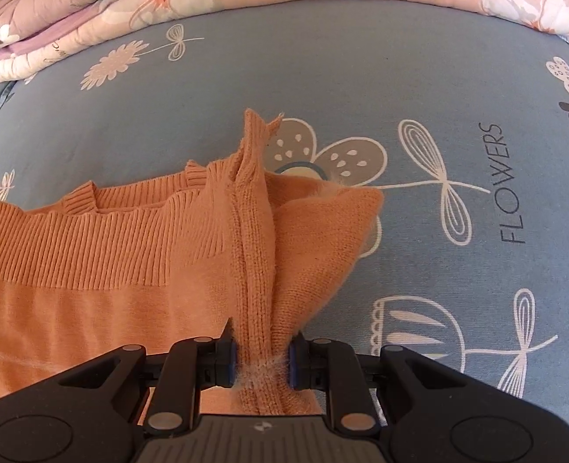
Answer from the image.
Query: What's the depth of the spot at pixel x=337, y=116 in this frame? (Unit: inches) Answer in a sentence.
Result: From the lens, the spot at pixel x=337, y=116 is about 13.0 in away.
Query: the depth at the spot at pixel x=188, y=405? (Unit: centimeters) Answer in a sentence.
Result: Seen from the camera, the spot at pixel x=188, y=405 lies at a depth of 5.8 cm.
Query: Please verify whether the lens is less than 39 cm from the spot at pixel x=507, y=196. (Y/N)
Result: Y.
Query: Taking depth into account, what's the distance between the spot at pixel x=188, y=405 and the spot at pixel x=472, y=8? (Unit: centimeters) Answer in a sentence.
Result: distance from the spot at pixel x=188, y=405 to the spot at pixel x=472, y=8 is roughly 62.2 cm
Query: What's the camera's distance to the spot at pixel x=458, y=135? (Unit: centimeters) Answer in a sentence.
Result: Looking through the camera, the spot at pixel x=458, y=135 is about 29.5 cm away.
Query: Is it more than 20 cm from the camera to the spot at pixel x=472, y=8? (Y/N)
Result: Y.
